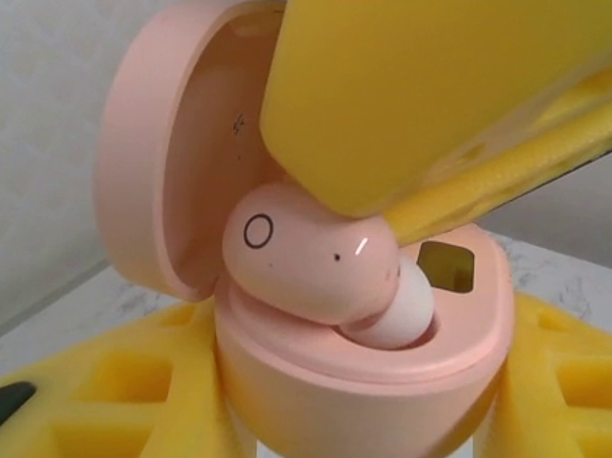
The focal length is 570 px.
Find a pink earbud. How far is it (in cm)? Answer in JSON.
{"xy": [324, 267], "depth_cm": 5.9}
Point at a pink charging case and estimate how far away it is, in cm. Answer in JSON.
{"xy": [340, 407], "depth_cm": 5.8}
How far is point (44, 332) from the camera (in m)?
0.522
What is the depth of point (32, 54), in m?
0.507
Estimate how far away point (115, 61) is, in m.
0.590
